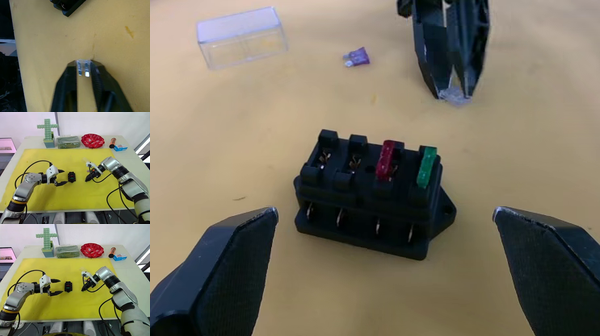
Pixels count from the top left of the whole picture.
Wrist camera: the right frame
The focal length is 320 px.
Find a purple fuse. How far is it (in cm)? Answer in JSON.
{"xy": [357, 58], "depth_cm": 24.8}
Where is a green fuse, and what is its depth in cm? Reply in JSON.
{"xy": [425, 167], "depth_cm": 13.2}
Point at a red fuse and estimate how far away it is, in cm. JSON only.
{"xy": [386, 158], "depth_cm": 13.7}
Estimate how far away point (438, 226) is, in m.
0.15
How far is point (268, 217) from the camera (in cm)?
9.7
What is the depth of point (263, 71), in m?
0.25
